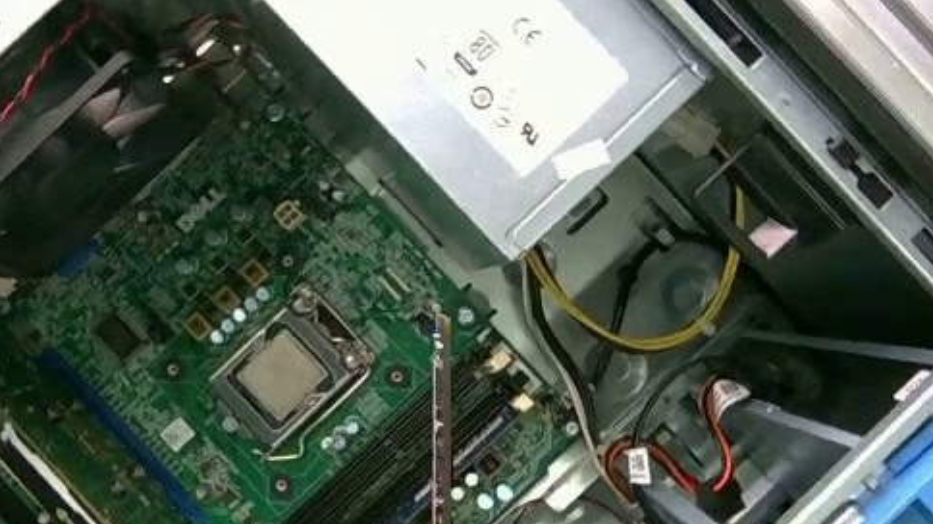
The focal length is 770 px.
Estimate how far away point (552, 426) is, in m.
0.359
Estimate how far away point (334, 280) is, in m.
0.361
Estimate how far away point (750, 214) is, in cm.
22.5
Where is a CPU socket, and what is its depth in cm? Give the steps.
Location: (301, 366)
Edges: (240, 425), (343, 321)
Apparent size = √((343 - 240)² + (425 - 321)²) = 146 px
Real size ≈ 6.8 cm
Distance from the camera = focal length × real size / apparent size = 770 × 6.8 / 146 = 35.9 cm
